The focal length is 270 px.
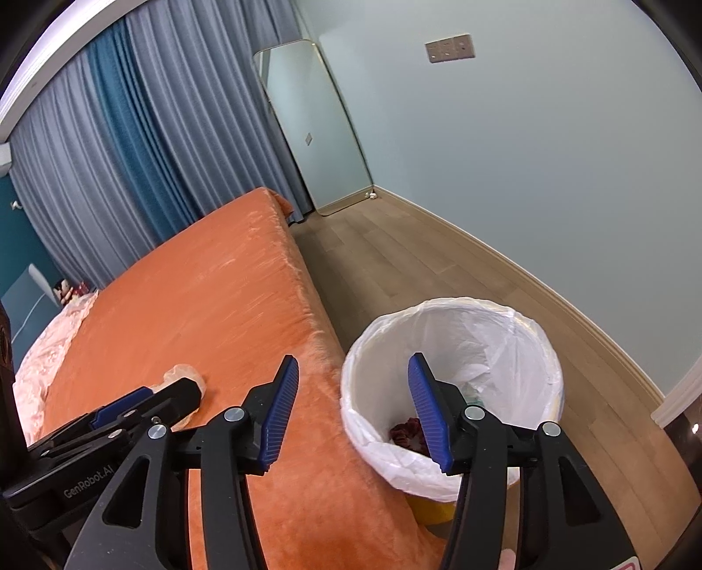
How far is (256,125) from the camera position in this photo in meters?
1.53

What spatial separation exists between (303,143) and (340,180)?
417mm

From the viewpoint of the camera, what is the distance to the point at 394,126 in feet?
4.25

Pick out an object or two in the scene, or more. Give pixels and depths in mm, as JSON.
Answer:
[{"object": "white-lined bin", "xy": [452, 307], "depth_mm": 353}]

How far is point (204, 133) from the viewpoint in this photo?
1440mm

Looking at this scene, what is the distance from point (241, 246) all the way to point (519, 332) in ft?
2.54

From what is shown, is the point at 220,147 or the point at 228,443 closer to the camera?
the point at 228,443

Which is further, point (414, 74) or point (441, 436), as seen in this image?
point (414, 74)

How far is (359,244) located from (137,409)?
1521 millimetres

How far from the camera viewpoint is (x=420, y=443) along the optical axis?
371 mm

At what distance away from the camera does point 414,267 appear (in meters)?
1.25

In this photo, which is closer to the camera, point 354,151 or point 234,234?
point 234,234

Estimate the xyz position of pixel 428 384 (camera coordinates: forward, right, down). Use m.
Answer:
(0.098, 0.029, 0.034)

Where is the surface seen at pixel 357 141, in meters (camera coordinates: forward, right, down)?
(1.862, 0.039, -1.183)

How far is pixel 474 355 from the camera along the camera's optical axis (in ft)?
1.27

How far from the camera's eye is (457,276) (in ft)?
3.69

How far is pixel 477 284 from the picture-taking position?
1.05 meters

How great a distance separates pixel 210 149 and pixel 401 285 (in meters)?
1.60
